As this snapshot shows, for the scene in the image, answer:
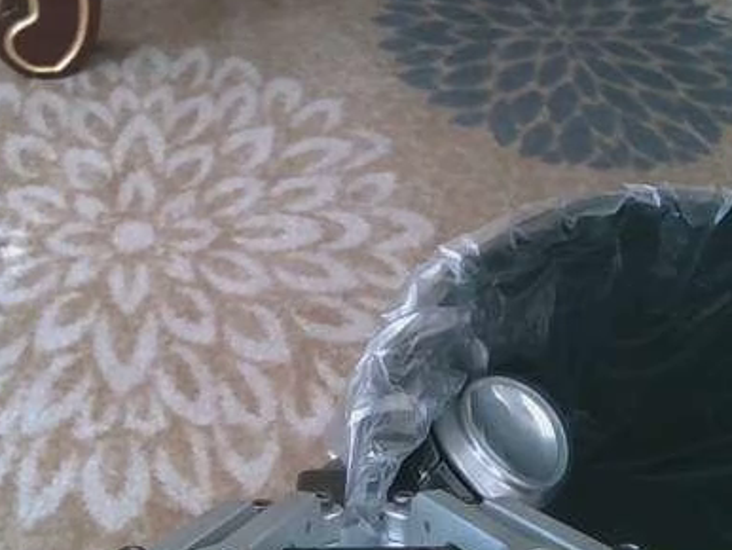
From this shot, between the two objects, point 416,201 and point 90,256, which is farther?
point 416,201

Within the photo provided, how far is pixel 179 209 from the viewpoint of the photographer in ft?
1.901

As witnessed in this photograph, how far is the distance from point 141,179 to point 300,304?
0.174m

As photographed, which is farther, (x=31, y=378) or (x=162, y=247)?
(x=162, y=247)

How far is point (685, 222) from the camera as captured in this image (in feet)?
0.740

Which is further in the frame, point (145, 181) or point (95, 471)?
point (145, 181)

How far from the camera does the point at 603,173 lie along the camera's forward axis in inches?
26.04

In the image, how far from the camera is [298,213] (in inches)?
23.29

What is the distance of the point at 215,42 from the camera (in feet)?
2.312

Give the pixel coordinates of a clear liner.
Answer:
(412,344)

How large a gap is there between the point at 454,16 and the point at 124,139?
36.0cm

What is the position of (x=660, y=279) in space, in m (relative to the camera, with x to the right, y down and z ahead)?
(0.088, 0.002, 0.231)

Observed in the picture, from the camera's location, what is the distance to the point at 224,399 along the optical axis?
1.599ft

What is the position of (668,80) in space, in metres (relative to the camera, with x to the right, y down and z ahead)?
(0.290, -0.186, 0.748)

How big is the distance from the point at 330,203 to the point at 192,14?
10.66 inches

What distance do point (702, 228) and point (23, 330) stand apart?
434 mm

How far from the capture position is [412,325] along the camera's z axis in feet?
0.634

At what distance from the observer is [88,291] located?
52.4 centimetres
